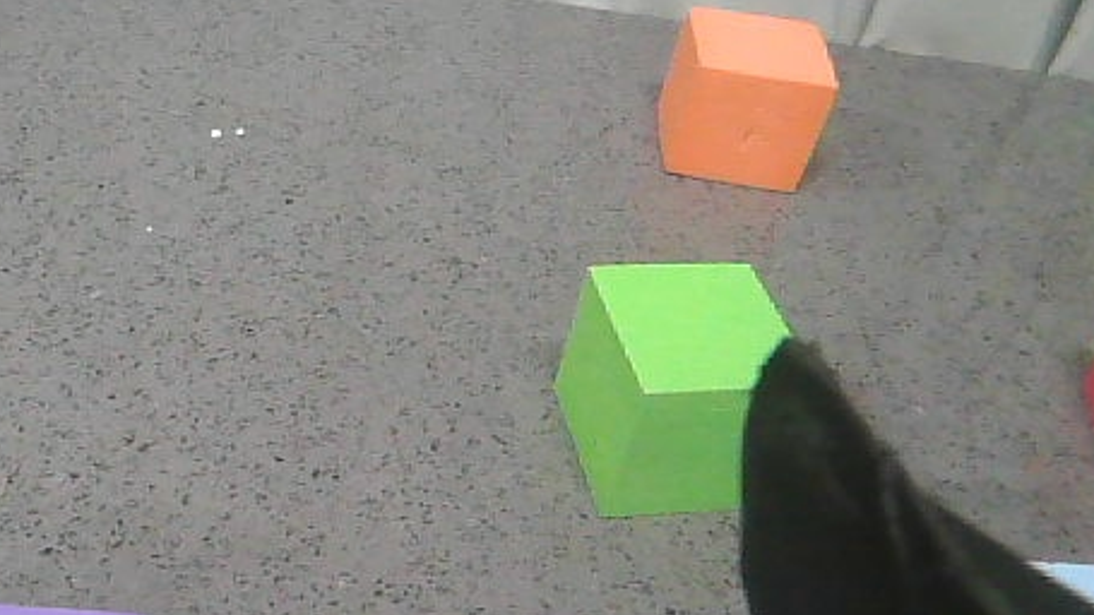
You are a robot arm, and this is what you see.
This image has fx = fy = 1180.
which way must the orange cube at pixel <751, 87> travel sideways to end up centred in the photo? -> left
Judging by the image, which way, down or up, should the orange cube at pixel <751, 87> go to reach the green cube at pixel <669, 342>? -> down
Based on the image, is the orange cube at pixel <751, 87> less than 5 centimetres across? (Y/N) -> N
